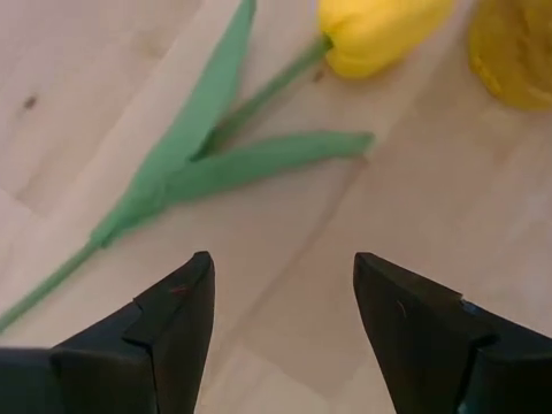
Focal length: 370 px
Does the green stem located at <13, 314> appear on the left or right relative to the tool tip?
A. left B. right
A
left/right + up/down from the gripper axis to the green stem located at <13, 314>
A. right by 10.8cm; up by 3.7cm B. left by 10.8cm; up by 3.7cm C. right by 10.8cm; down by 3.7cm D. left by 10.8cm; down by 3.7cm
D
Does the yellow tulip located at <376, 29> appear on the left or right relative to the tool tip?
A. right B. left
A
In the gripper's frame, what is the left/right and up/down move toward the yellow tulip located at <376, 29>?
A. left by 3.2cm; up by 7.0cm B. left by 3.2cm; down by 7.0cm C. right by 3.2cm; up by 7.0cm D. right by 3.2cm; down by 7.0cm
C
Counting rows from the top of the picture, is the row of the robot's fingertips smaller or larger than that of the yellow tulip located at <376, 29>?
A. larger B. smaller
A
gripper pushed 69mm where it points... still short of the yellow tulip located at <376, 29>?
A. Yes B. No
B
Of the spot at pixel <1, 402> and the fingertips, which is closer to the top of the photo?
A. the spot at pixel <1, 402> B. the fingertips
B
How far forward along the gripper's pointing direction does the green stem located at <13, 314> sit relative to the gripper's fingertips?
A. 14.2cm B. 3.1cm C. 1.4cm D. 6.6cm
B
